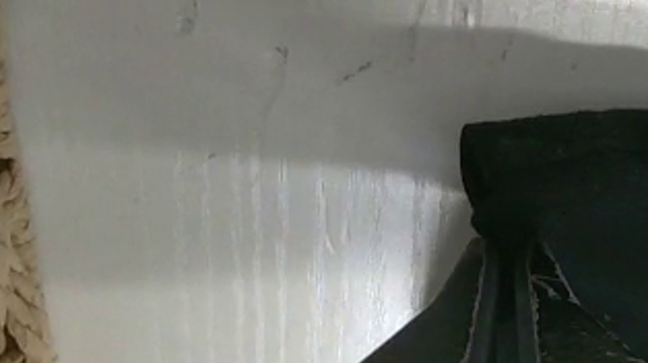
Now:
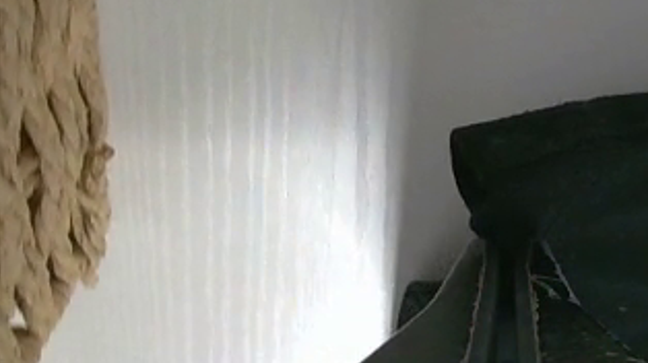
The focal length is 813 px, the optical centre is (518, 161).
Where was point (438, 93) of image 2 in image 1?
hidden
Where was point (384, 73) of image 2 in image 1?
[402, 272]
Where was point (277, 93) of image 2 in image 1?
[267, 296]
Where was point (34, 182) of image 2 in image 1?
out of view
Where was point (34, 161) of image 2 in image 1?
out of view
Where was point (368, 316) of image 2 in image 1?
out of view
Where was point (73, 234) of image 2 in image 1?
out of view
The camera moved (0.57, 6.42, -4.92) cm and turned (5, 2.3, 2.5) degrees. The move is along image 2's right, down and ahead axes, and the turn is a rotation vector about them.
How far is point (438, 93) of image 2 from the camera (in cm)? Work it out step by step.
In image 1: hidden, so can't triangulate
Depth by eye ≈ 22.6 cm
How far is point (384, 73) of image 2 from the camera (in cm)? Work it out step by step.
In image 1: (402, 272)
Lens distortion: small
Without the rotation = (402, 272) rotated by (-5, -2.3, -2.5) degrees = (373, 352)
Disparity in y = 352 − 73 = 279 px
Pixels from centre = 352 − 161 = 191 px
Depth = (focal length × move down − pixels from centre × move ahead) / disparity = (813 × 6.42 − 191 × (-4.92)) / 279 = (5219.46 − (-939.72)) / 279 = 6159.18 / 279 = 22.1 cm
